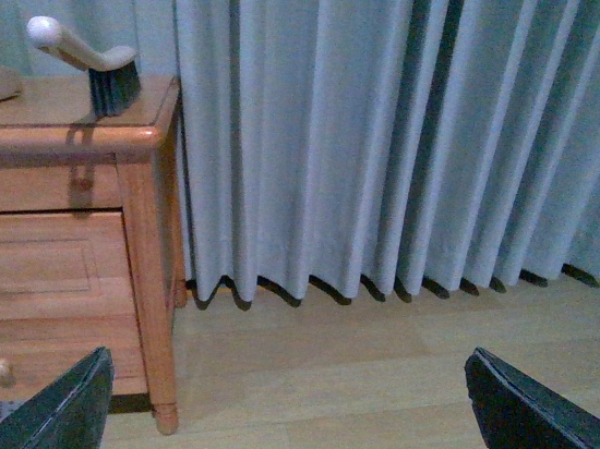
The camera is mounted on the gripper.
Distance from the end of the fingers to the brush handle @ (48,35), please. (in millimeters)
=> My estimate: 396 millimeters.
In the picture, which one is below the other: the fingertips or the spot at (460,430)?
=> The spot at (460,430) appears below the fingertips in the picture.
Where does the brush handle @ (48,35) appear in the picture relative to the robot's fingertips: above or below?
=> The brush handle @ (48,35) appears above the robot's fingertips in the picture.
